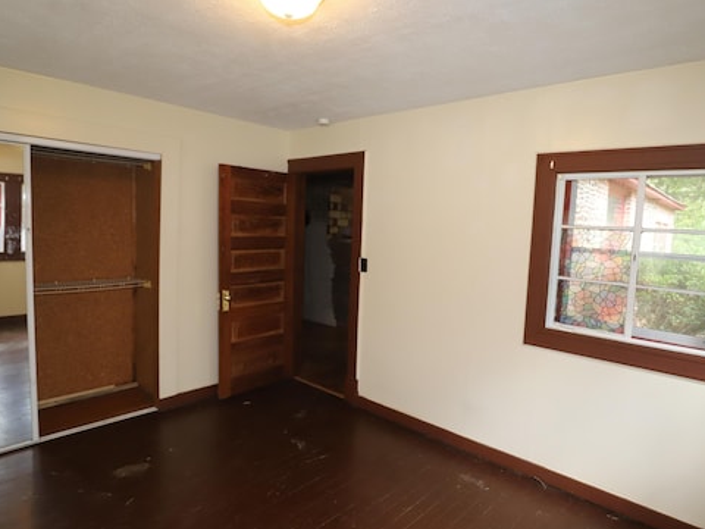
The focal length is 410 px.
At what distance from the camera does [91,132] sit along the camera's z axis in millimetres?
2991

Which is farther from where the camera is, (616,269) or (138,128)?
(138,128)

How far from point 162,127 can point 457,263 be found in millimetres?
2521

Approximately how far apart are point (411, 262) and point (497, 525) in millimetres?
1776

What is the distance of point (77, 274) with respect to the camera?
3.49 metres

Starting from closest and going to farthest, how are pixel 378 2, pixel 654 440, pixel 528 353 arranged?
pixel 378 2, pixel 654 440, pixel 528 353

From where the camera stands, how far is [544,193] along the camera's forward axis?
8.16 feet

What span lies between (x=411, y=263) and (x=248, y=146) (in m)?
1.90

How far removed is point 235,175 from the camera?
11.5ft

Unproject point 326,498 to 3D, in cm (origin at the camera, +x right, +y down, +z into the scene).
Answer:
(-14, 135, 236)

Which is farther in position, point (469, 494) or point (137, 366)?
point (137, 366)

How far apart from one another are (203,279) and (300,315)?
3.38 feet

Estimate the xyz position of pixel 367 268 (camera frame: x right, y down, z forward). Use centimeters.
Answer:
(14, 3, 352)

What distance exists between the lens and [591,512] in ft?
7.46

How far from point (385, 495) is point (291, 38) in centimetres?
253

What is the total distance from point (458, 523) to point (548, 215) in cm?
184

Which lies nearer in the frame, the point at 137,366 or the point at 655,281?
the point at 655,281

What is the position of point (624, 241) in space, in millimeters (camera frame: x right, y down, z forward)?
(1578, -132, 2297)

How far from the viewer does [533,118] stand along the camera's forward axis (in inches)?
99.3

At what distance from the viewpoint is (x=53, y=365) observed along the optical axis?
11.3ft

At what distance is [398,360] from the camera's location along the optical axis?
332 centimetres

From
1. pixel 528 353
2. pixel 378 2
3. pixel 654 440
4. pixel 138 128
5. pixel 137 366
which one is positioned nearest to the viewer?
pixel 378 2

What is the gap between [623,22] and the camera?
65.6 inches
